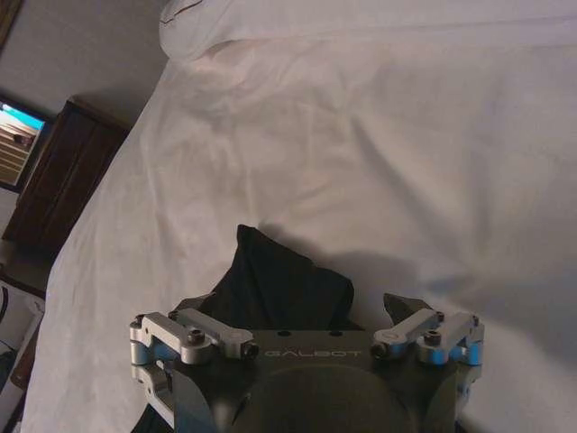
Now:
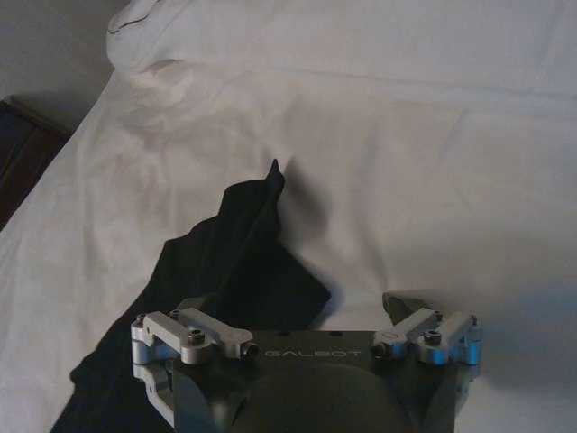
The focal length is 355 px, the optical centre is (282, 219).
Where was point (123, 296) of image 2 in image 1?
[205, 279]
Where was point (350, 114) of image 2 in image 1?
[460, 71]
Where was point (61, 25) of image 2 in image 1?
[114, 23]
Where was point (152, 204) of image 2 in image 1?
[227, 187]
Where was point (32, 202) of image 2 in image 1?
[103, 193]
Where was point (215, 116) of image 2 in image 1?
[285, 93]
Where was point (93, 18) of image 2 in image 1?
[142, 13]
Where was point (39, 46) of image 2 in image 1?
[96, 46]
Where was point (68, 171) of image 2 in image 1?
[133, 162]
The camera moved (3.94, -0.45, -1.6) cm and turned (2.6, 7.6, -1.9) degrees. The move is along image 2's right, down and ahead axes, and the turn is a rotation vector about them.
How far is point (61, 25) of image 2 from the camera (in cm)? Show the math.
Same point in image 1: (114, 23)
Lens distortion: small
Without the rotation = (114, 23) rotated by (-2.6, -7.6, 1.9) degrees = (64, 24)
Shift in x = 64 - 61 = 3 px, too small to triangulate
Depth by eye ≈ 271.6 cm
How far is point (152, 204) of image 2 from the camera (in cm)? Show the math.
Same point in image 1: (227, 187)
Lens distortion: small
Without the rotation = (227, 187) rotated by (-2.6, -7.6, 1.9) degrees = (179, 200)
Shift in x = 179 - 152 = 27 px
Pixels from centre = 179 - 282 = -103 px
Depth = (focal length × move right - pixels from centre × move ahead) / shift = (355 × 3.94 - (-103) × (-1.6)) / 27 = (1398.7 - 164.8) / 27 = 1233.9 / 27 = 45.7 cm
